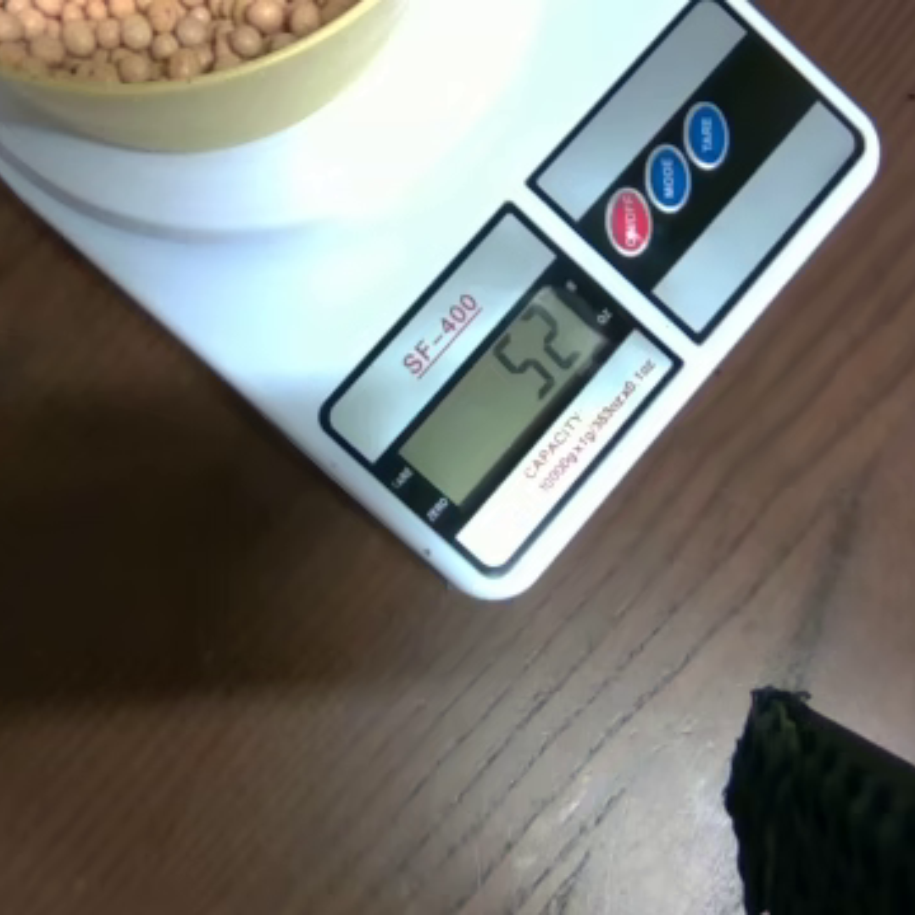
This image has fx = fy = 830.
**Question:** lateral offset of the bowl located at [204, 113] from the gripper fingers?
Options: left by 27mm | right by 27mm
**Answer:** left by 27mm

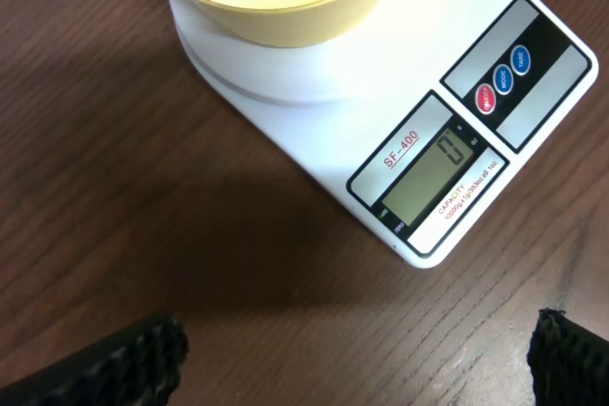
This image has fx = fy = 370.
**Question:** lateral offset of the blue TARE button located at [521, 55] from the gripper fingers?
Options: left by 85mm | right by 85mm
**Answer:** right by 85mm

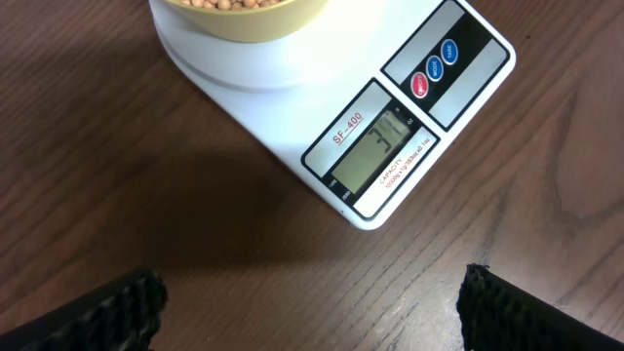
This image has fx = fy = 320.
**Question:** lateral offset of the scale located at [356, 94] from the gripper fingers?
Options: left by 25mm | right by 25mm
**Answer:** right by 25mm

